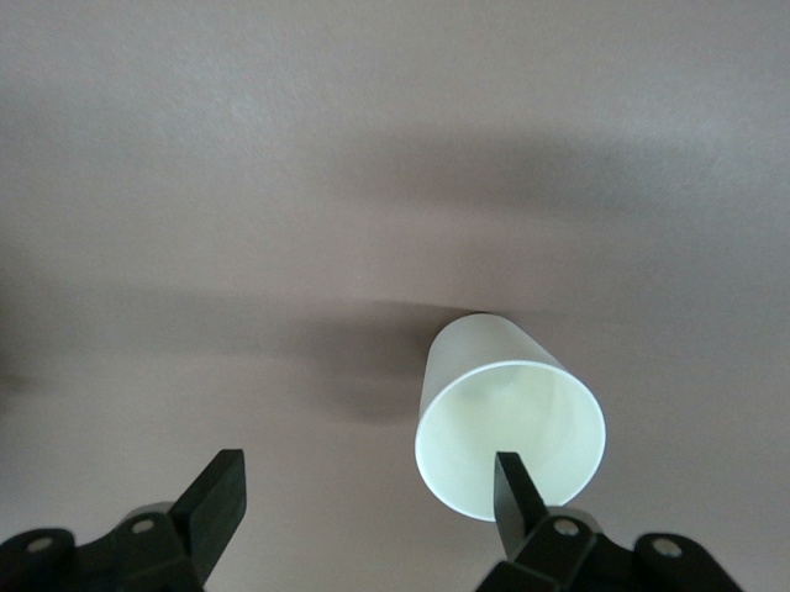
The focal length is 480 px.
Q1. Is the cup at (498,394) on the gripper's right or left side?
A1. right

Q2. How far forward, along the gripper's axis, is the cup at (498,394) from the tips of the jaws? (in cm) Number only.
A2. 10.7

